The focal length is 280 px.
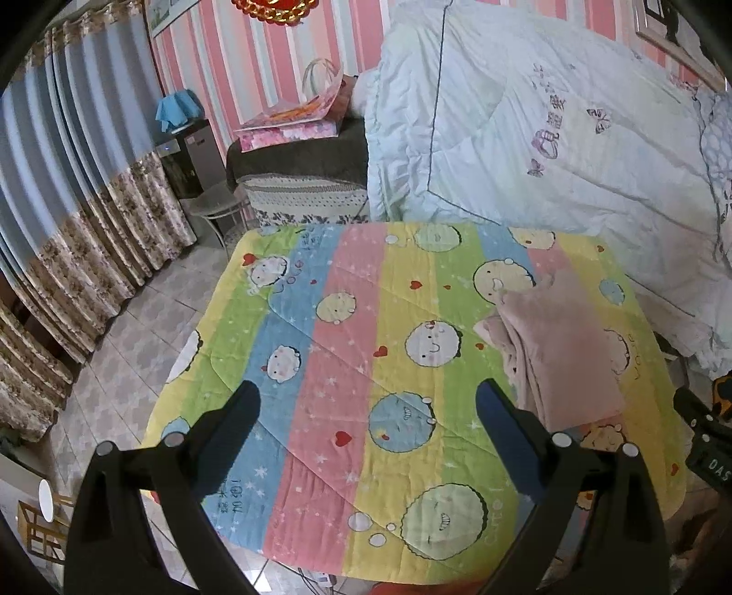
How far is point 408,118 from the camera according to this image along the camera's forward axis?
637mm

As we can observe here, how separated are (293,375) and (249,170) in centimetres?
107.6

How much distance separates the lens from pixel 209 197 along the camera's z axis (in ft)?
5.14

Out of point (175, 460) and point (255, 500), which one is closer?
point (175, 460)

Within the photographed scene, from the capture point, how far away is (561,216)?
64.5 centimetres

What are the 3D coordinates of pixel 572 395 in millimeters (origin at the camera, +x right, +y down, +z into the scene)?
(306, 141, 317)

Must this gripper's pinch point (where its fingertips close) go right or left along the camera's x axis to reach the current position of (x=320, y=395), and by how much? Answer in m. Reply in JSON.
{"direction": "left", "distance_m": 0.070}

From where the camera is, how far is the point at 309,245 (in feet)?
2.20

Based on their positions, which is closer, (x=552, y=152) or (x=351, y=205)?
(x=552, y=152)

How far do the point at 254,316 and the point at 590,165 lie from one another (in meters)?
0.91

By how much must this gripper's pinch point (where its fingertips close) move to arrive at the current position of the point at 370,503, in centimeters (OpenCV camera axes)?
(0.6, 23.0, 16.7)

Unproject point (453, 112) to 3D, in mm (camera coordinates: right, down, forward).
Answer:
(227, -489, 590)

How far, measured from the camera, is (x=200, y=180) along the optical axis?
165.7cm

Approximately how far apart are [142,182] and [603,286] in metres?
2.63

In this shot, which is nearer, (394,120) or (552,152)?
(552,152)

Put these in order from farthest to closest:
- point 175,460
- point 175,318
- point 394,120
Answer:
point 175,318
point 394,120
point 175,460

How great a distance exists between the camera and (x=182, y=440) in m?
0.06

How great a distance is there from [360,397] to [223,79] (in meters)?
2.00

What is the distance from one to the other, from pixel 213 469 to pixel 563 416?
16.49 inches

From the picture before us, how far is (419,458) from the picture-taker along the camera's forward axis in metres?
0.34

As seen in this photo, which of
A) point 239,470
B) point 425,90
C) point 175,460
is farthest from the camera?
point 425,90

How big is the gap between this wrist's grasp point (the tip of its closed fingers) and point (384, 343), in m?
0.34

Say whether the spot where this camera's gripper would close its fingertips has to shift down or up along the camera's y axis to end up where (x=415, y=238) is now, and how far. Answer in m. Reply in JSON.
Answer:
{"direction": "up", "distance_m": 0.181}

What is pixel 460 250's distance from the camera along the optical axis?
0.60 meters

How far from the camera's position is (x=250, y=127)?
0.94 metres

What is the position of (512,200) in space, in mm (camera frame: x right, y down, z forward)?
(417, -285, 687)

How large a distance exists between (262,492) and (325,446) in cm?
12.2
